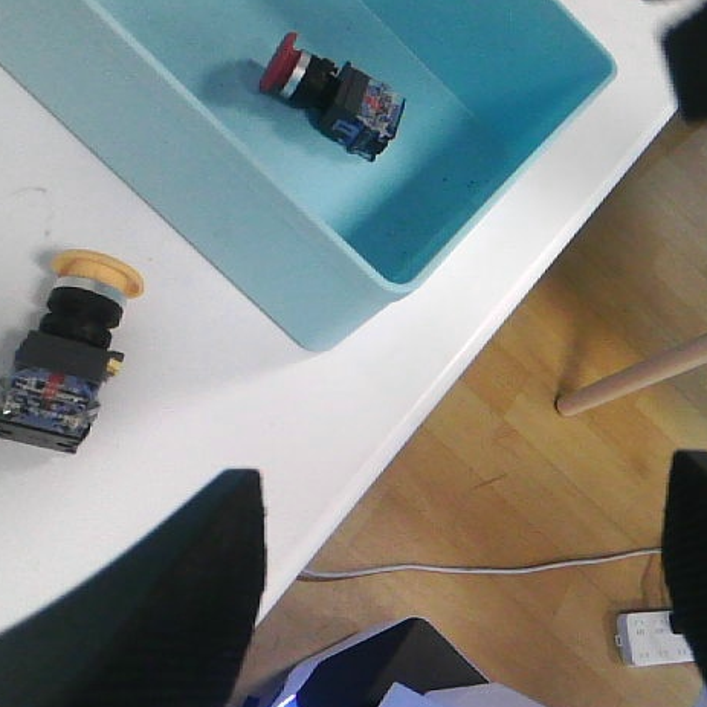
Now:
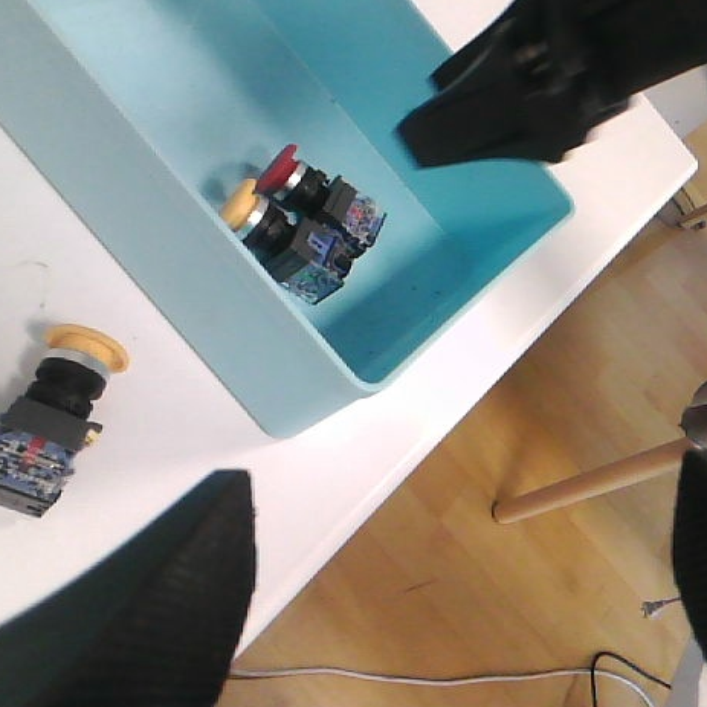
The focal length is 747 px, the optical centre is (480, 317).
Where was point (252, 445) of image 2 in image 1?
[289, 360]
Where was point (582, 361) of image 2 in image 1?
[636, 246]
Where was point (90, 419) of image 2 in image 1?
[111, 348]
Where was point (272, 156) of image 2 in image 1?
[273, 48]
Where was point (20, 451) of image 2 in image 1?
[39, 387]
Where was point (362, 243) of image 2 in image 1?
[383, 136]
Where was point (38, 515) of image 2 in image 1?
[72, 451]
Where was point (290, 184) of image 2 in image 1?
[295, 78]
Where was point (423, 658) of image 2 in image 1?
[500, 548]
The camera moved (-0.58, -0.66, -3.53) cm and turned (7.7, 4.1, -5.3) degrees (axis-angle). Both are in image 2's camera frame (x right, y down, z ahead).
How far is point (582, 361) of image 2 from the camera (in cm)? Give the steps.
Match in image 1: (636, 246)
Lens distortion: small
Without the rotation = (636, 246) rotated by (-7.7, -4.1, 5.3) degrees = (582, 359)
Parallax in y = 359 - 361 = -2 px, too small to triangulate
Estimated depth ≈ 187.5 cm
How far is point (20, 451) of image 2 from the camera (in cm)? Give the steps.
Match in image 1: (39, 387)
Lens distortion: small
Without the rotation = (39, 387) rotated by (-7.7, -4.1, 5.3) degrees = (-56, 449)
Parallax in x = -56 - 20 = -76 px
Pixels from centre = -56 - 480 = -536 px
Depth = (focal length · move right - pixels from centre · move ahead) / parallax = (747 · (-0.58) - (-536) · (-3.53)) / (-76) = (-433.26 - 1892.08) / (-76) = -2325.34 / (-76) = 30.6 cm
